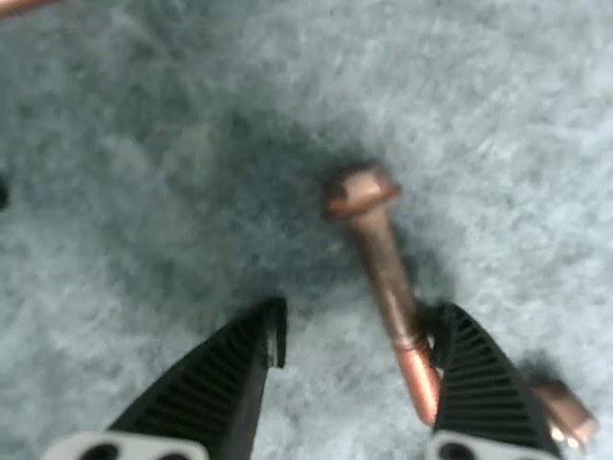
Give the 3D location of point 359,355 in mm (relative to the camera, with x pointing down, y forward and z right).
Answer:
(35, 120, 12)

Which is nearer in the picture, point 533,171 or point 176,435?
point 176,435

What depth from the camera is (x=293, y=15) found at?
0.341 ft

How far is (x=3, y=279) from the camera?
4.48 inches

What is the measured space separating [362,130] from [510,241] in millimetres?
49

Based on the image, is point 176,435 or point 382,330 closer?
point 176,435

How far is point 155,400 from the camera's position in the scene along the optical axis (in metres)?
0.083

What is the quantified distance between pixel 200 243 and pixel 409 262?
0.055m

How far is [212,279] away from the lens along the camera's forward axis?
114 millimetres

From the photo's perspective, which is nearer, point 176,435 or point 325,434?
point 176,435

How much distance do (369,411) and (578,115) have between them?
9.7 centimetres

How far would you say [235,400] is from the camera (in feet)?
0.293

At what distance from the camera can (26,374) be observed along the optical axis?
0.119m

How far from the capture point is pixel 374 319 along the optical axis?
0.118 m

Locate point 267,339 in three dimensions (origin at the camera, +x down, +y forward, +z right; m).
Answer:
(0.028, 0.110, -0.013)

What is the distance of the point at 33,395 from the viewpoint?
0.394ft

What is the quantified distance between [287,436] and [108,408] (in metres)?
0.051

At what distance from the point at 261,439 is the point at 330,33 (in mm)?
111

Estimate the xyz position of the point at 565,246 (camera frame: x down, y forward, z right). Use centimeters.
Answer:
(0.4, 11.7, 6.7)

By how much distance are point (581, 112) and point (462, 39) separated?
0.036 meters

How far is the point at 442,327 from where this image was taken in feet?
0.346
